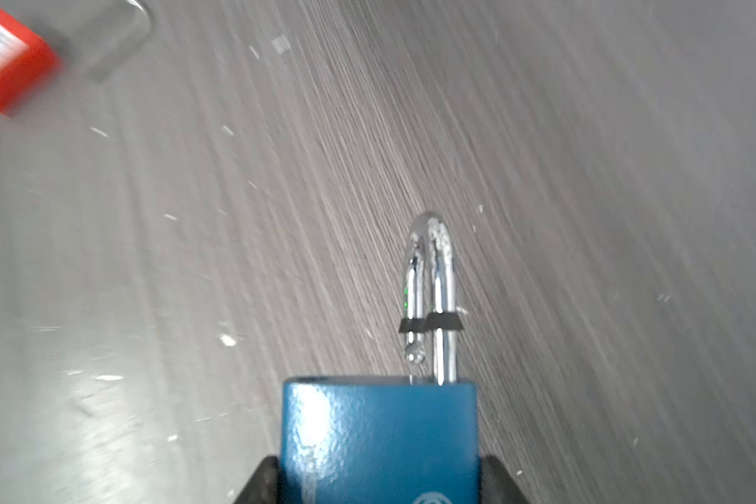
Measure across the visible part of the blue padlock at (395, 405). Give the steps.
Actual size ≈ 4.2 cm
Opposite edges: (283, 407), (476, 404)
Size in pixels = √((476 - 283)² + (407 - 404)²) = 193 px
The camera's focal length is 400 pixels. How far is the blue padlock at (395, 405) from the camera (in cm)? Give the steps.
Distance = focal length · actual size / size in pixels = 400 · 4.2 / 193 = 8.7 cm
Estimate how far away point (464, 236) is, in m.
0.233
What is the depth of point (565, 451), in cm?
20.2
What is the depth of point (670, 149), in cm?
26.4
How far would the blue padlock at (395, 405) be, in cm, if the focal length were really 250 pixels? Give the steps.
Distance = focal length · actual size / size in pixels = 250 · 4.2 / 193 = 5.4 cm
